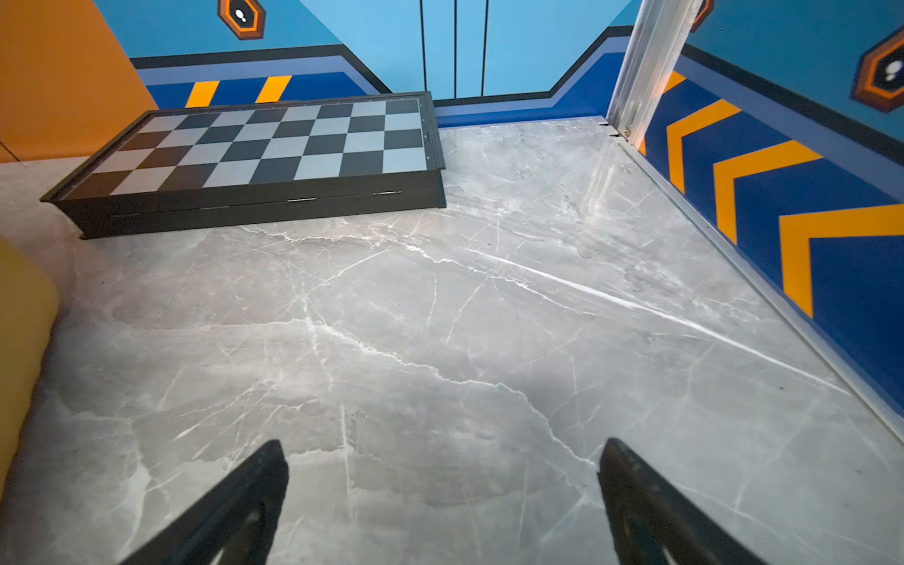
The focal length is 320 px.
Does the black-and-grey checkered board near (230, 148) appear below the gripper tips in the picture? Nope.
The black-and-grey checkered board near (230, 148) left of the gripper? Yep.
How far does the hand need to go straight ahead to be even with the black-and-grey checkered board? Approximately 24.6 cm.
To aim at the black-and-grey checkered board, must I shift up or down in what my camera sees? Move up in the image.
